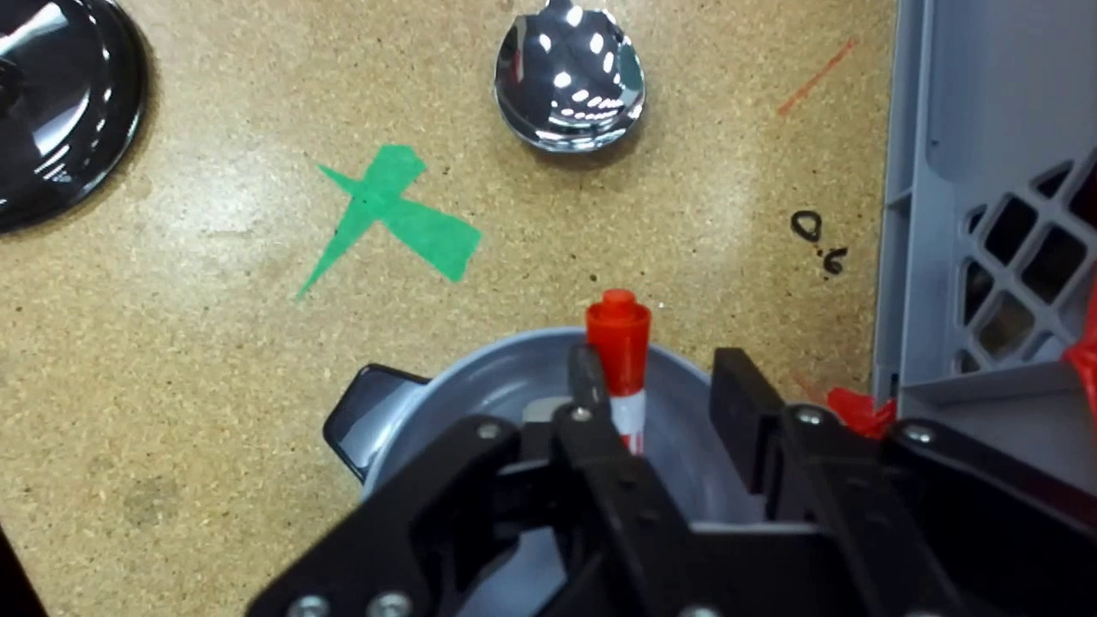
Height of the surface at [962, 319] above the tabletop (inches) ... 1.4
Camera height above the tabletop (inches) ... 9.4
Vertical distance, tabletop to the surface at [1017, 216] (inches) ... 2.3
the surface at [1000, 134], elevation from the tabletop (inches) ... 2.0
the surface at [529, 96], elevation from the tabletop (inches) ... 1.1
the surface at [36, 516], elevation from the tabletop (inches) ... 0.0
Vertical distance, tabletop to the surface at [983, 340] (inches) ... 1.7
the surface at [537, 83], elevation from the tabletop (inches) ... 1.2
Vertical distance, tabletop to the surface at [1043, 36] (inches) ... 2.7
